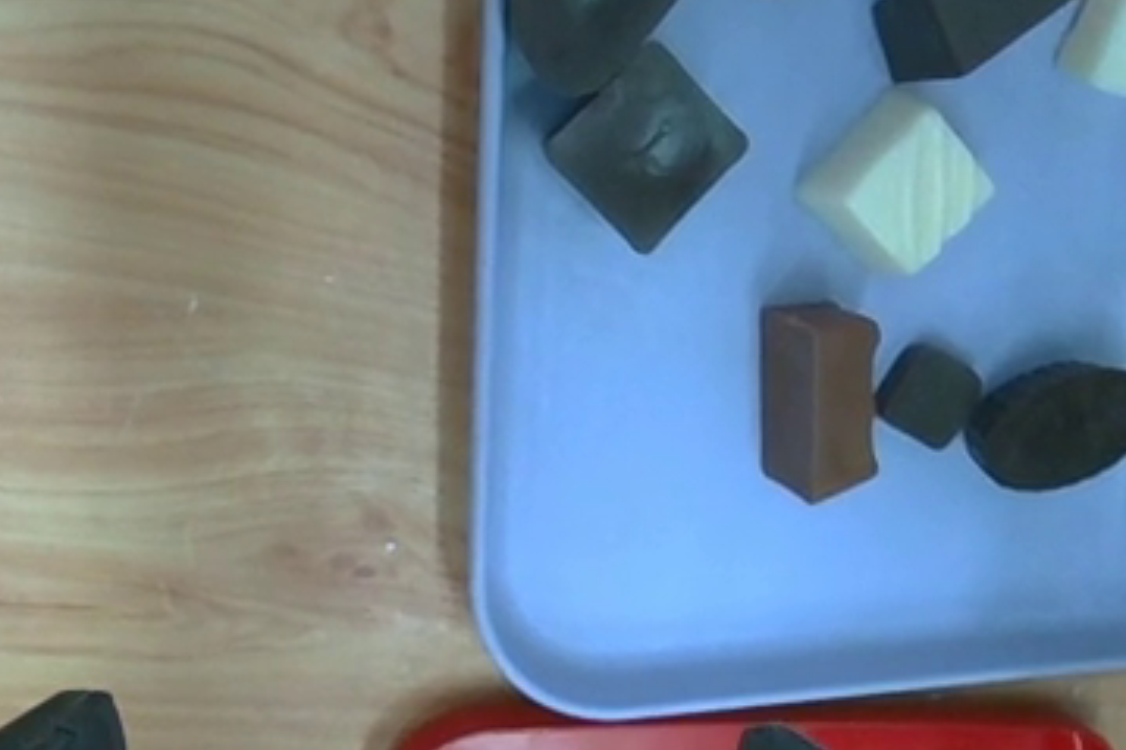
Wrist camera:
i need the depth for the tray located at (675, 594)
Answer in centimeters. 29.3
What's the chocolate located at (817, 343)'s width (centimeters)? 2.2
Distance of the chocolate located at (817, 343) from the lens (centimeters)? 25.4
